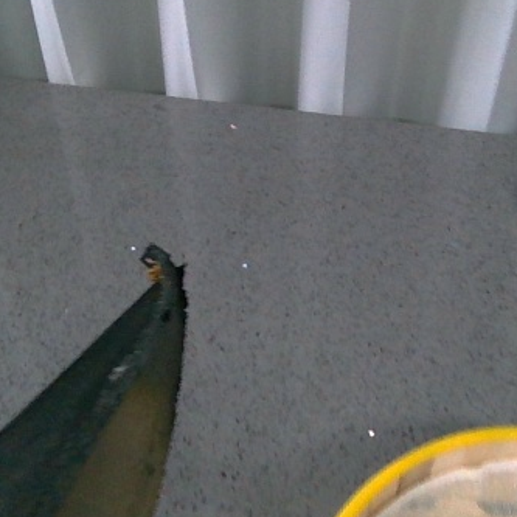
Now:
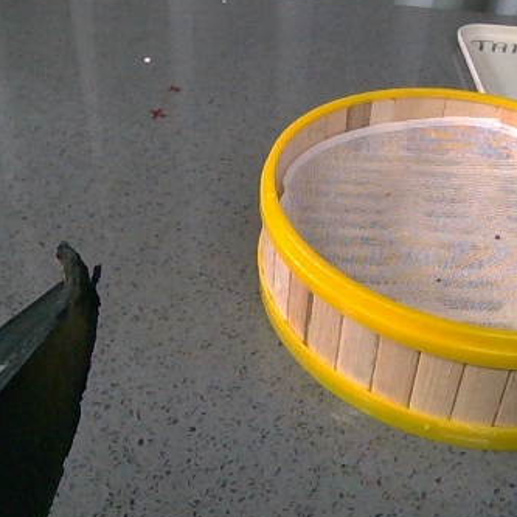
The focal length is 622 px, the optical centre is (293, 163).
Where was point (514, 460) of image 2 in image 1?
out of view
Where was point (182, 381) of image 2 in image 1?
out of view
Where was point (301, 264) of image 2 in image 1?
out of view
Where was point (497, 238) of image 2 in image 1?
out of view
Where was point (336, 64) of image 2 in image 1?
[372, 251]
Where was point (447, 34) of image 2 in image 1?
[510, 186]
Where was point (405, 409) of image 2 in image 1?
out of view
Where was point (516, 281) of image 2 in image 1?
out of view
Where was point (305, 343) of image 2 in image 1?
out of view
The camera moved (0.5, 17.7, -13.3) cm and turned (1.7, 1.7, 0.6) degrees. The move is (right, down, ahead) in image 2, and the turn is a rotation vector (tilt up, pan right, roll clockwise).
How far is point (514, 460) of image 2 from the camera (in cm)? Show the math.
Match in image 1: out of view, so can't triangulate
Depth by eye ~ 26.3 cm
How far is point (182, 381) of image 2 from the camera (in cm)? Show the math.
Match in image 1: out of view, so can't triangulate
Depth by eye ~ 29.0 cm
